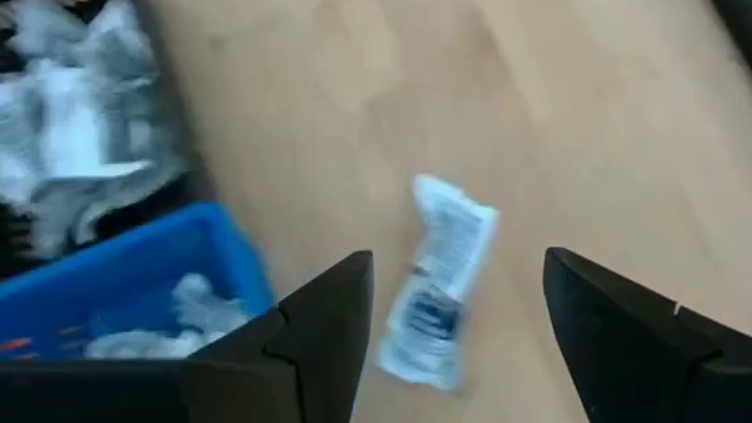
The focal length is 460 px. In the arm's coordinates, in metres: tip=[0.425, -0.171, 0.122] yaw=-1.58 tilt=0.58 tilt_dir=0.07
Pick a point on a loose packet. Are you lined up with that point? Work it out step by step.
Loose packet: pixel (437, 283)
Spot straight below the gripper: (445, 276)
Offset right in the image ≈ -0.003 m
Offset up in the image ≈ -0.003 m
Image right, in the arm's axes = (cos(yaw), sin(yaw)) = (cos(-1.58), sin(-1.58)) = (-0.009, -1.000)
Image up, in the arm's axes = (-sin(yaw), cos(yaw)) = (1.000, -0.009)
Move = offset right × image right + offset up × image up = -0.003 × (-0.009, -1.000) + (-0.003) × (1.000, -0.009) = (-0.003, 0.003) m
Goal = tip + move = (0.425, -0.171) + (-0.003, 0.003) = (0.422, -0.168) m
Distance to move = √((-0.003)² + 0.003²) = 0.004 m
Lined up (within 0.02 m)? 0.004 < 0.02, so yes
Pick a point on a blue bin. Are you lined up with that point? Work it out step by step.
Blue bin: pixel (118, 290)
Spot straight below the gripper: (445, 276)
Offset right in the image ≈ -0.150 m
Offset up in the image ≈ -0.007 m
Image right, in the arm's axes = (cos(yaw), sin(yaw)) = (cos(-1.58), sin(-1.58)) = (-0.009, -1.000)
Image up, in the arm's axes = (-sin(yaw), cos(yaw)) = (1.000, -0.009)
Move = offset right × image right + offset up × image up = -0.150 × (-0.009, -1.000) + (-0.007) × (1.000, -0.009) = (-0.006, 0.150) m
Goal = tip + move = (0.425, -0.171) + (-0.006, 0.150) = (0.419, -0.021) m
Distance to move = √((-0.006)² + 0.150²) = 0.150 m
Lined up (within 0.02 m)? 0.150 ≥ 0.02, so no
